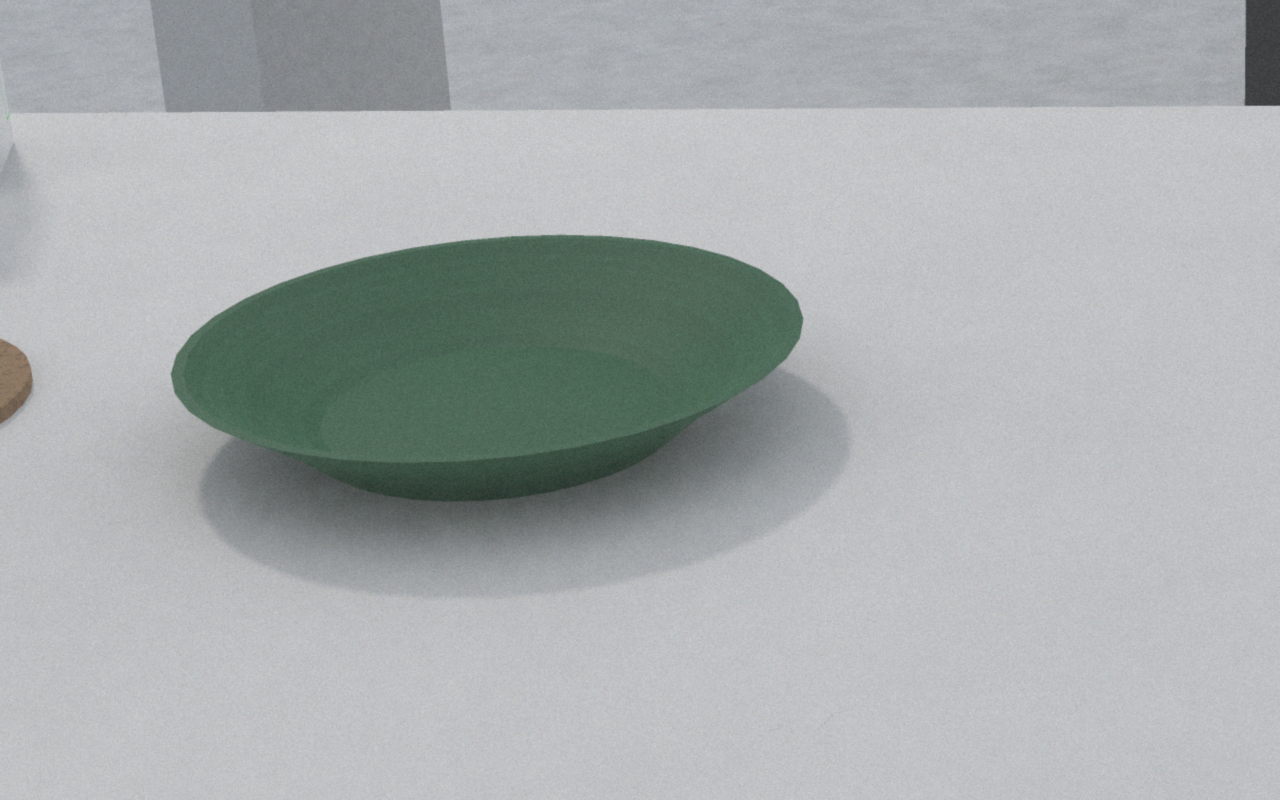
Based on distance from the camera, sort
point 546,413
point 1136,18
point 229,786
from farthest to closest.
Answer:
point 1136,18 → point 546,413 → point 229,786

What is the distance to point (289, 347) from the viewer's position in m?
0.703

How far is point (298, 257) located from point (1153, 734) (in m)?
0.376

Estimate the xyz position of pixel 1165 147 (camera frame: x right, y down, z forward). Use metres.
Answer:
(0.164, -0.079, 0.853)

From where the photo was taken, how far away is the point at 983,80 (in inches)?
163.14

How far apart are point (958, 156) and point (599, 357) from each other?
20.0 centimetres

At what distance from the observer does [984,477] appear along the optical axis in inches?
24.75

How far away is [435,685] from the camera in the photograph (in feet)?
1.813

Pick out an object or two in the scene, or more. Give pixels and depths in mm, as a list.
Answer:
- plate (488, 361): 711 mm

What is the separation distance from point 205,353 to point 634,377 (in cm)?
10.8

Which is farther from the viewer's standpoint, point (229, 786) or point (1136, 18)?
point (1136, 18)

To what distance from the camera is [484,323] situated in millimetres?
725

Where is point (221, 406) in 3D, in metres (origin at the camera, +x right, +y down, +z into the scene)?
(-0.100, 0.002, 0.655)

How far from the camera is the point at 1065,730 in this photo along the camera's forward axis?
1.696 feet

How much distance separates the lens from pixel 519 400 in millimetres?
683

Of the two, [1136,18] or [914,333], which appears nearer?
[914,333]

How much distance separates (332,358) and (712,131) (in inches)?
9.37

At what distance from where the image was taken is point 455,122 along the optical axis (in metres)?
0.939
